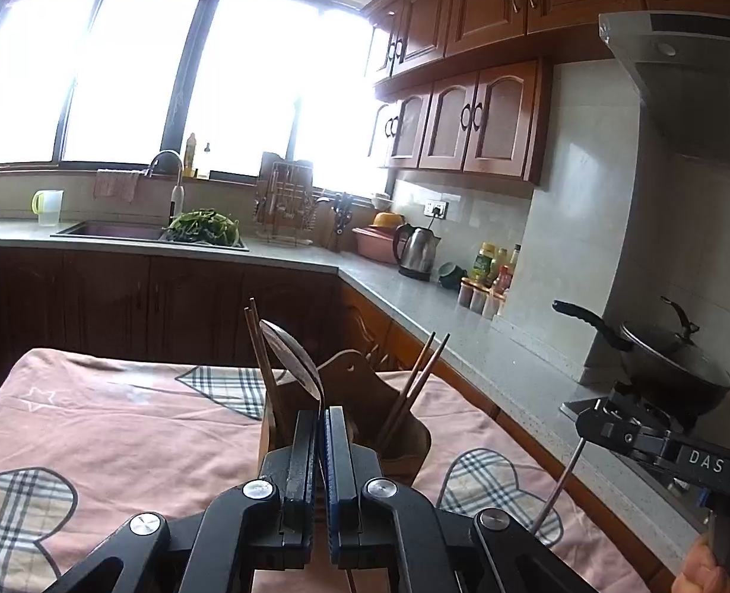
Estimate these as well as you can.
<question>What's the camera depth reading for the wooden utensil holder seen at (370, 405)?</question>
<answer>Approximately 34.2 cm.</answer>
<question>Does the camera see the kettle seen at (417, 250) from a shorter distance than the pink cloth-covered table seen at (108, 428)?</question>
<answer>No.</answer>
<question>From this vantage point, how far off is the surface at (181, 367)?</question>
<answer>Approximately 54.1 cm.</answer>
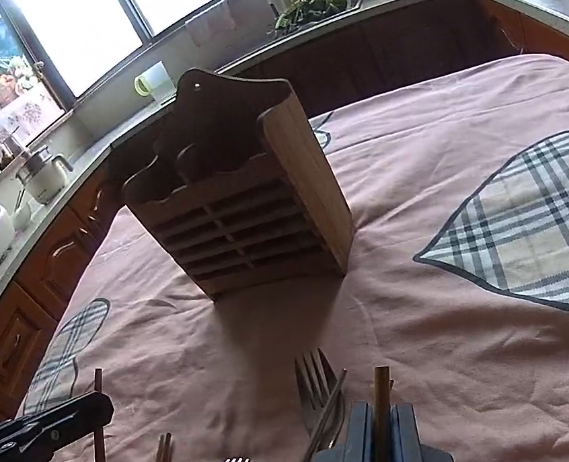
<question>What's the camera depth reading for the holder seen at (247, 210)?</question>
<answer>Approximately 30.1 cm.</answer>
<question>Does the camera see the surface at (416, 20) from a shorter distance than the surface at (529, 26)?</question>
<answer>No.</answer>
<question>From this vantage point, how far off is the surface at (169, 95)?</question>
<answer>Approximately 169.1 cm.</answer>
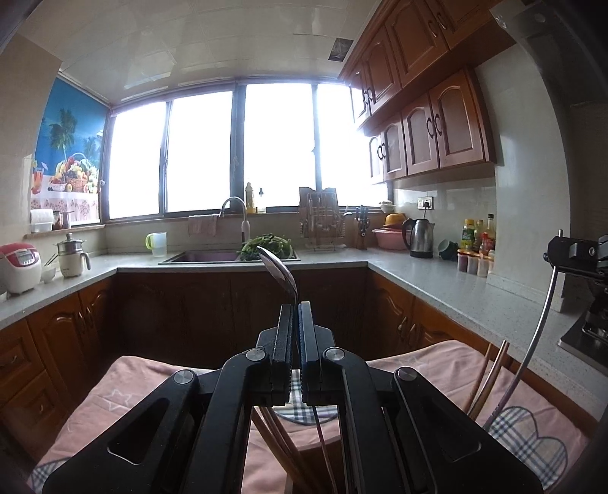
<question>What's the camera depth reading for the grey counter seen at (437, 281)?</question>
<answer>Approximately 75.9 cm.</answer>
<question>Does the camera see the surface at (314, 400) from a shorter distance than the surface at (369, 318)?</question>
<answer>Yes.</answer>
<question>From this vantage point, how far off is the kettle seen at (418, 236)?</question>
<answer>Approximately 121.4 cm.</answer>
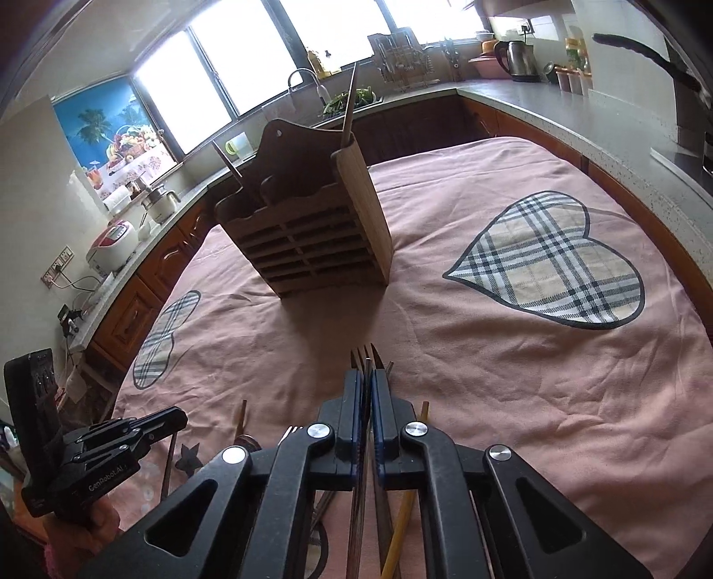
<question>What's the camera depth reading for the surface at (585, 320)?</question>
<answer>Approximately 15.9 cm.</answer>
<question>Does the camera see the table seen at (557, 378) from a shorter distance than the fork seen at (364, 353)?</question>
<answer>Yes.</answer>
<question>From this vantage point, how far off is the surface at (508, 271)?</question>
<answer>Approximately 22.5 cm.</answer>
